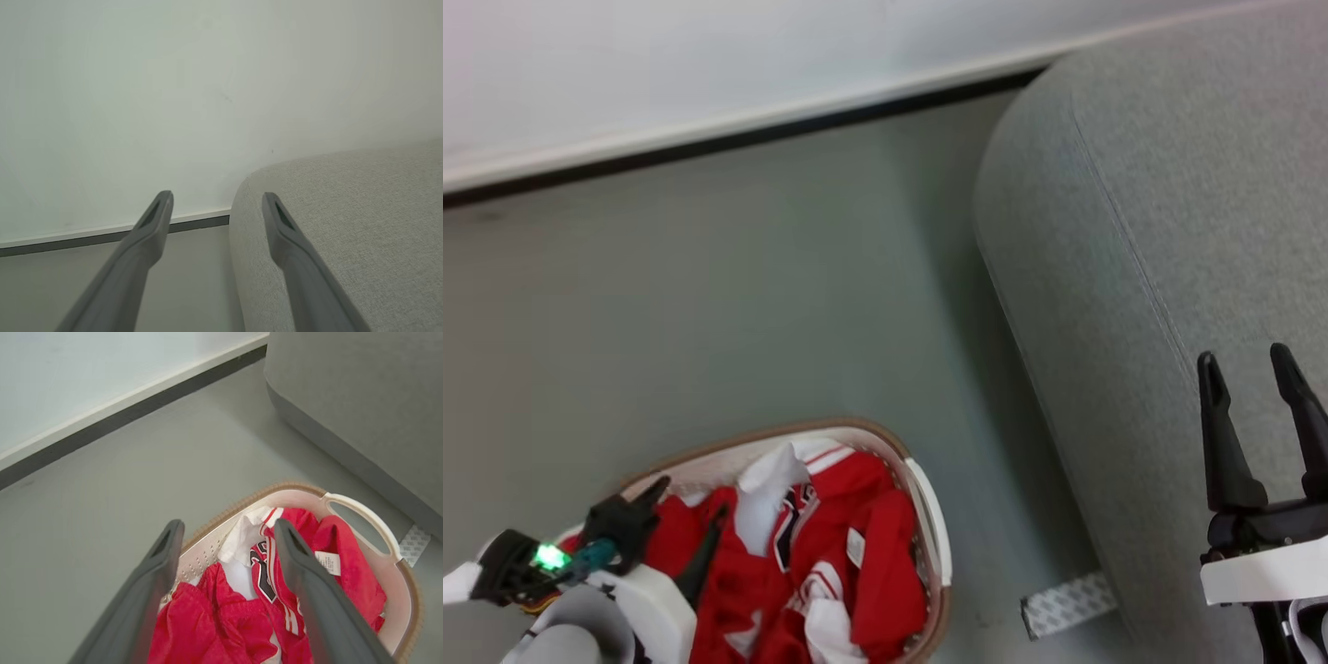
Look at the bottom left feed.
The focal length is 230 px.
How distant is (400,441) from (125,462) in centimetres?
52.4

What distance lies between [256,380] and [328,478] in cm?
38.2

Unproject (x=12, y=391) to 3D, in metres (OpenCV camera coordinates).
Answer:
(-0.361, -0.185, 0.376)

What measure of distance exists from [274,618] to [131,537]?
0.291 meters

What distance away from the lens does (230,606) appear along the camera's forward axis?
0.285m

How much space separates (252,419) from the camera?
59.4 cm

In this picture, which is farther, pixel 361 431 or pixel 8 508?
pixel 8 508

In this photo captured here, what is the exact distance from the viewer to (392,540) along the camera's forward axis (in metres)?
0.251

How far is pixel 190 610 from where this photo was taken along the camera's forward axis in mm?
254

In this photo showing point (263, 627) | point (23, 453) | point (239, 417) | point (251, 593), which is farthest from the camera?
point (239, 417)

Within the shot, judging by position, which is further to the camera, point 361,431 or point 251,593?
point 361,431

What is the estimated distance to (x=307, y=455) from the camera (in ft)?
1.743

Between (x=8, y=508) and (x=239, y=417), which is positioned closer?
(x=8, y=508)

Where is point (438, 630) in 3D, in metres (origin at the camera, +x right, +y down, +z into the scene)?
(0.371, 0.225, 0.346)

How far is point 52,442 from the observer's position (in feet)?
1.543

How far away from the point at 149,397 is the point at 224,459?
24.5 cm

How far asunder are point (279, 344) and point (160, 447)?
324mm

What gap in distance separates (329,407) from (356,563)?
278mm

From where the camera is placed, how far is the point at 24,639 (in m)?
0.328

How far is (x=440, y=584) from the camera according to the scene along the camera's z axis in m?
0.384

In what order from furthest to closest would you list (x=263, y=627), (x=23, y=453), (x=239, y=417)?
1. (x=239, y=417)
2. (x=23, y=453)
3. (x=263, y=627)

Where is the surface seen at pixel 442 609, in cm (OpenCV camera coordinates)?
(39.2, 19.8, 36.2)

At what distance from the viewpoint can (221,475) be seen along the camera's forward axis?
503 millimetres
